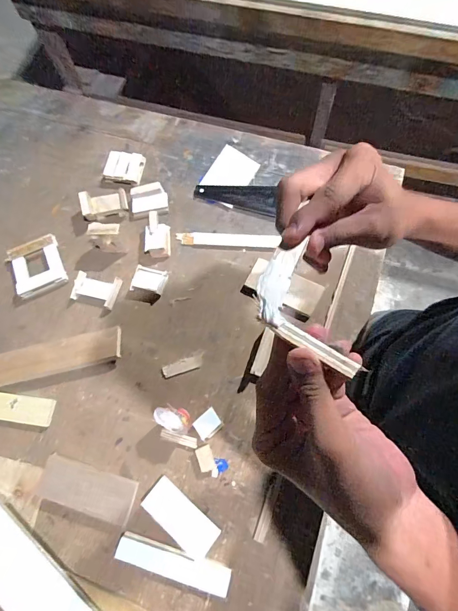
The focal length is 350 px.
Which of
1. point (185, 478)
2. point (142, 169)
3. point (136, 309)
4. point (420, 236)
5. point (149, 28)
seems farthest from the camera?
point (149, 28)

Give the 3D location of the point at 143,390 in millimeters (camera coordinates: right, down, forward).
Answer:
(-170, 169, 686)

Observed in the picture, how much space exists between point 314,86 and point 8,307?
118.3 cm

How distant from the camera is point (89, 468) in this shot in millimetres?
653

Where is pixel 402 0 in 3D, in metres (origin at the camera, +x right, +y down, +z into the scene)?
(0.545, -0.960, 1.087)

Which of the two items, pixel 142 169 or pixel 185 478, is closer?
pixel 185 478

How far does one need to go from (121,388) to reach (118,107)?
2.272 ft

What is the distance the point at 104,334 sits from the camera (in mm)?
706

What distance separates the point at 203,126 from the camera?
2.744ft

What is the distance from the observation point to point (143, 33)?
1.24 m

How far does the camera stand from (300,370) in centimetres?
21.0

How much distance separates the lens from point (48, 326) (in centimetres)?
71.9

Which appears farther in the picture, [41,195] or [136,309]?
[41,195]

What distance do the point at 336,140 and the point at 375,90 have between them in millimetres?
261

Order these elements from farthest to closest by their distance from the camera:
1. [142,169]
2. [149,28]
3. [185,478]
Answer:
[149,28]
[142,169]
[185,478]

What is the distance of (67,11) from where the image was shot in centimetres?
128.1

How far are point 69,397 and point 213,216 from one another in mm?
487

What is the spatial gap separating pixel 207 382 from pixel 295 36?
3.438 ft

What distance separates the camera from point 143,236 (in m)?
0.78

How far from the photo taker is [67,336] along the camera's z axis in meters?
0.70

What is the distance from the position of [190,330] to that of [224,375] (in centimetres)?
11.4

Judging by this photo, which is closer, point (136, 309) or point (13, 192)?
point (136, 309)

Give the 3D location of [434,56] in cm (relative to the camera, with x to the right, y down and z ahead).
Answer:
(56.7, -68.5, 95.2)
